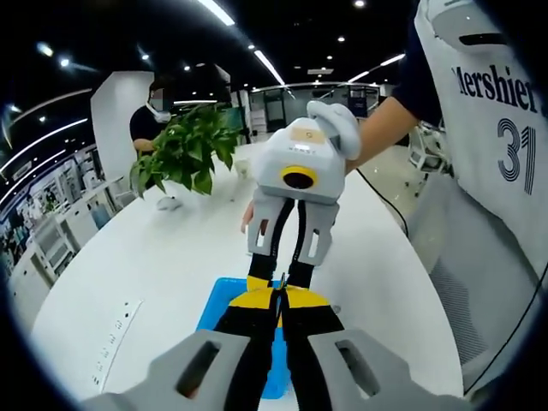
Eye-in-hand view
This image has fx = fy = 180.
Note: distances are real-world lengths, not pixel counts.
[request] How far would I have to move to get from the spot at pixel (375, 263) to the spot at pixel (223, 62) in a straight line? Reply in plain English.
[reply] Just about 494.3 cm.
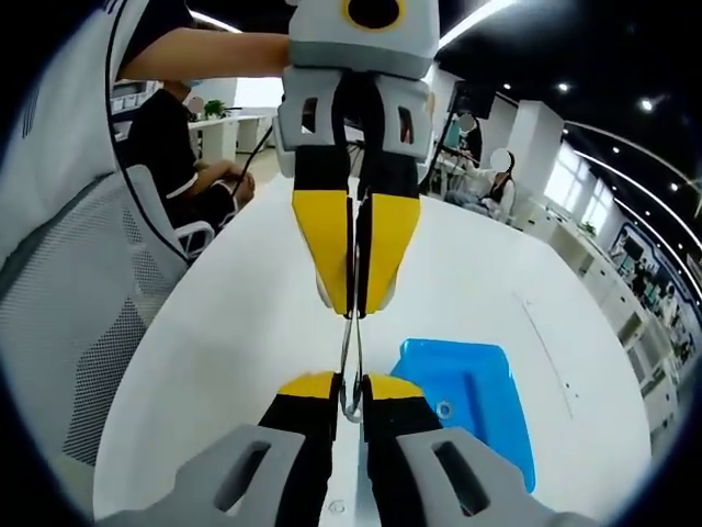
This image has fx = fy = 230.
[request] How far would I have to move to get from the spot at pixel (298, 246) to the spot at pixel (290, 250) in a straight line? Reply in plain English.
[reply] Just about 2.0 cm.
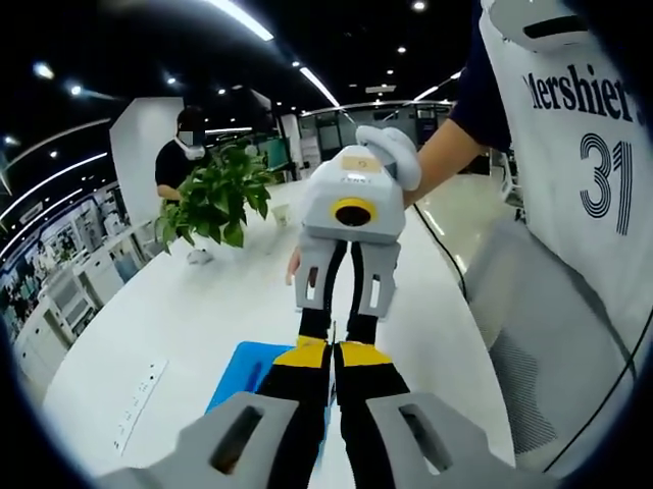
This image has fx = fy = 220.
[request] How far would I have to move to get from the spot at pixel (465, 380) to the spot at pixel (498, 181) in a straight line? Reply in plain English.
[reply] Just about 534.5 cm.
